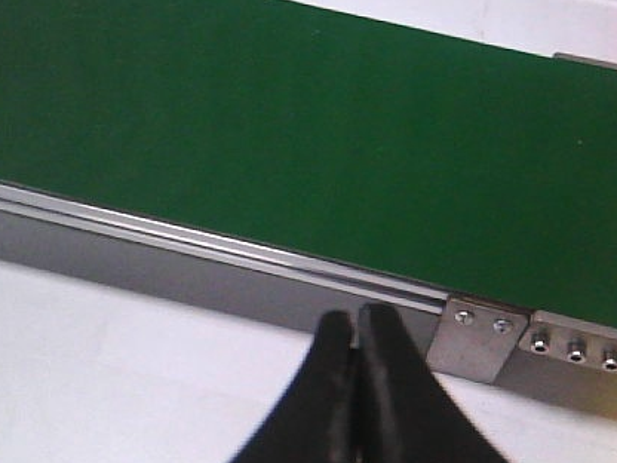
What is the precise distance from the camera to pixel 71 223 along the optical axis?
0.32 m

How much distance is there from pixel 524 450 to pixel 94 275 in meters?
0.21

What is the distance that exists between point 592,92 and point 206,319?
0.22 m

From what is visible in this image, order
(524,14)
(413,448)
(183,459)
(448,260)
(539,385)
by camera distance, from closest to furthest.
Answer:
(413,448) < (448,260) < (183,459) < (539,385) < (524,14)

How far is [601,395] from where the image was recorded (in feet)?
1.12

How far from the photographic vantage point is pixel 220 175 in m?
0.32

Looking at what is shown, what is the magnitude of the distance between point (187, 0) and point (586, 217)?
225 millimetres

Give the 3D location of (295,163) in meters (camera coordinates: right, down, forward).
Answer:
(-0.006, -0.030, 0.324)

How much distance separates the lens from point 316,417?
0.08 m

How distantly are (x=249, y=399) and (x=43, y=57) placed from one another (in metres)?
0.19

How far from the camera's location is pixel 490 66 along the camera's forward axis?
14.22 inches

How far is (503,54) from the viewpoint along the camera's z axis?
36.6cm

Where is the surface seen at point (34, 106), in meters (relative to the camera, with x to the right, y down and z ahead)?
(-0.122, -0.057, 0.335)

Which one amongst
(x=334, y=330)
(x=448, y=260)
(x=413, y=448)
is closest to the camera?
(x=413, y=448)

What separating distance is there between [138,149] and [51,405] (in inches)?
4.62

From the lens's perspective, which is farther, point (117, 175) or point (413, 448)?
point (117, 175)

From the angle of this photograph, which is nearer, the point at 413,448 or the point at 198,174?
the point at 413,448

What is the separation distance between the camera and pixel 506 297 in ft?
0.96

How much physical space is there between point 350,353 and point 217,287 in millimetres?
245

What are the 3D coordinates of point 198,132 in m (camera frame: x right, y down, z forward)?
(-0.050, -0.045, 0.330)

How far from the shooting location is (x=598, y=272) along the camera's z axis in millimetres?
300

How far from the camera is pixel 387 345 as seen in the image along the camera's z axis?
0.324ft

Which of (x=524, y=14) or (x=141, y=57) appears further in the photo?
(x=524, y=14)
